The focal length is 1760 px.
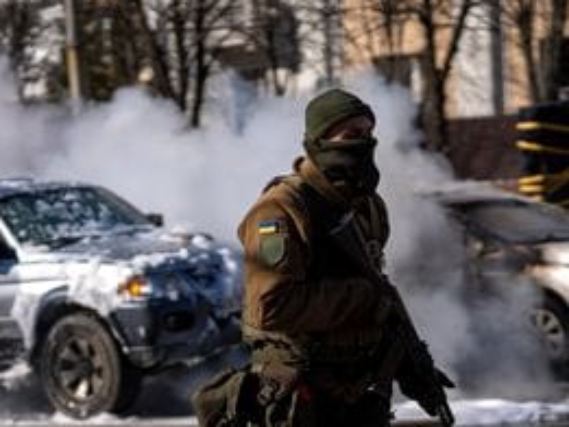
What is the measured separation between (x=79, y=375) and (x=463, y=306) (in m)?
2.86

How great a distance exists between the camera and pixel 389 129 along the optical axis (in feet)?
47.2

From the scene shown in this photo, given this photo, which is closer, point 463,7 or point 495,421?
point 495,421

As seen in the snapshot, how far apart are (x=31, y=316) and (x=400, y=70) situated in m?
16.8

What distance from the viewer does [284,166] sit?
1410cm

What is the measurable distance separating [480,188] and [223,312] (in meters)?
2.86

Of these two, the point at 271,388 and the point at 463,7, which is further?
the point at 463,7

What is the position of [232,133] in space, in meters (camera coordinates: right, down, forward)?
(-0.43, -0.65, 14.58)

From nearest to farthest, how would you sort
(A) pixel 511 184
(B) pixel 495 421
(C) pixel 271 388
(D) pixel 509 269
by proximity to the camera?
(C) pixel 271 388, (B) pixel 495 421, (D) pixel 509 269, (A) pixel 511 184

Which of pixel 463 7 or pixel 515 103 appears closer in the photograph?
pixel 463 7

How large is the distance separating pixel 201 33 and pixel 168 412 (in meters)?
10.1

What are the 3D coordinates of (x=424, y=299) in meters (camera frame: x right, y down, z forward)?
(1.03, 0.64, 12.99)

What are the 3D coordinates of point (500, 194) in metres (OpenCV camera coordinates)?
(1.76, -0.15, 14.36)

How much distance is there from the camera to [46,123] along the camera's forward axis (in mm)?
17178

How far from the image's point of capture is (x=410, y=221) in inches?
531

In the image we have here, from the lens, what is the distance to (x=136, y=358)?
1247cm

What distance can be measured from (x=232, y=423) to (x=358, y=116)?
1015 mm

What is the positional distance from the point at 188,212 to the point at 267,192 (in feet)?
30.8

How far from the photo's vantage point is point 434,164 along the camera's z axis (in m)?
14.4

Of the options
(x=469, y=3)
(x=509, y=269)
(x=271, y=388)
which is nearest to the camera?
(x=271, y=388)

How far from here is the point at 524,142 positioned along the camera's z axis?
21.8m

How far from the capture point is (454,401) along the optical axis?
1186 centimetres

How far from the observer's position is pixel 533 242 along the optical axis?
13485 mm
